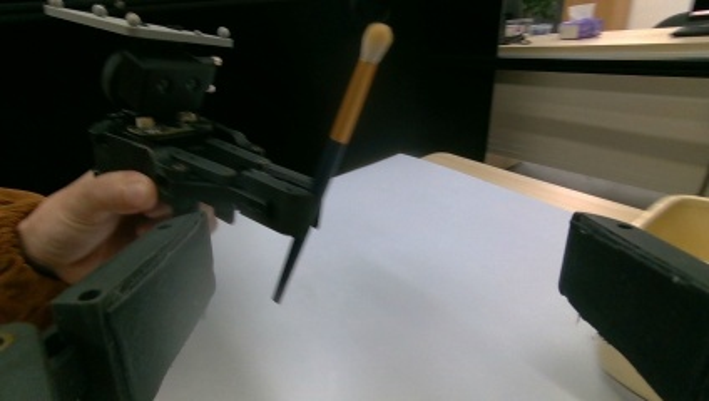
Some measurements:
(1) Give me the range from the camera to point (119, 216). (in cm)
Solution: 20.8 cm
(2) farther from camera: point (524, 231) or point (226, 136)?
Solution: point (524, 231)
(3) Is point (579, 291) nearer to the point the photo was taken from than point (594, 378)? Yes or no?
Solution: yes
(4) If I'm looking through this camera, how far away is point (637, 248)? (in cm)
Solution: 7.1 cm
